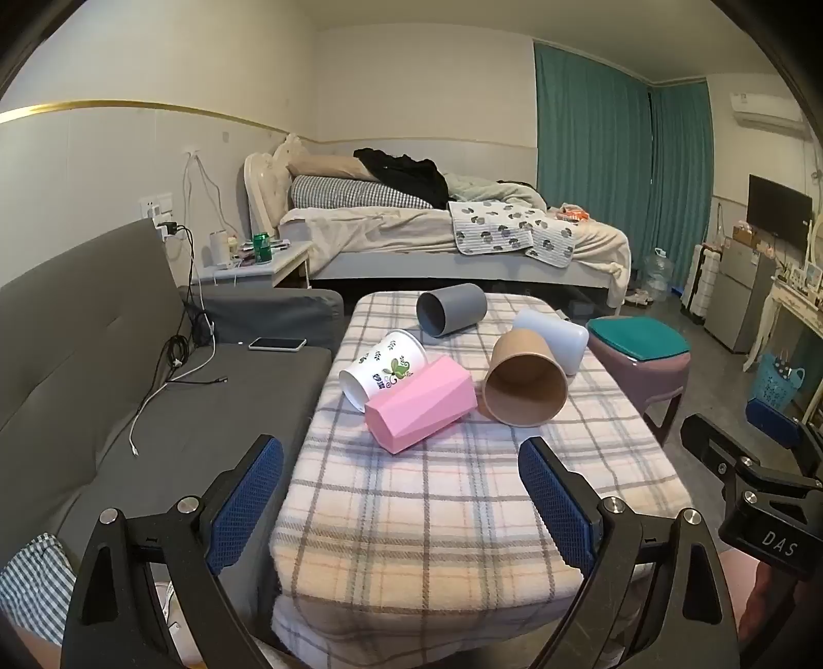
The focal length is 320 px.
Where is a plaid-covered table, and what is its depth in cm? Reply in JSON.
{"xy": [437, 505], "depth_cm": 23.6}
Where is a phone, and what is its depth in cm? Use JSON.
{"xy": [276, 344], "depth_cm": 86.1}
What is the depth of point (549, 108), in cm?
214.3
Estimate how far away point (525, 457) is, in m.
0.10
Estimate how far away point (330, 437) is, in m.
0.30
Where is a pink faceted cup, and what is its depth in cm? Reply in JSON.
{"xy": [419, 407], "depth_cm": 27.4}
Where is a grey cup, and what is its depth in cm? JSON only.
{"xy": [450, 309], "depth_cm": 45.5}
